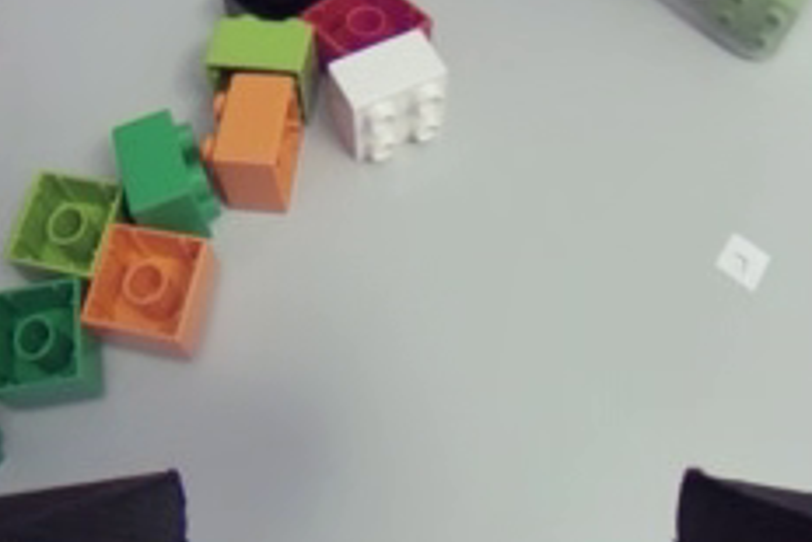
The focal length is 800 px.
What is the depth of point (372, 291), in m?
0.242
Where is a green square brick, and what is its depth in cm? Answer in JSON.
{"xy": [71, 204], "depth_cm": 22.4}
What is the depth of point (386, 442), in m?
0.226
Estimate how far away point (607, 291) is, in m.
0.246
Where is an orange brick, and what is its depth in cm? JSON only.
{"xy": [250, 152], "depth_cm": 22.2}
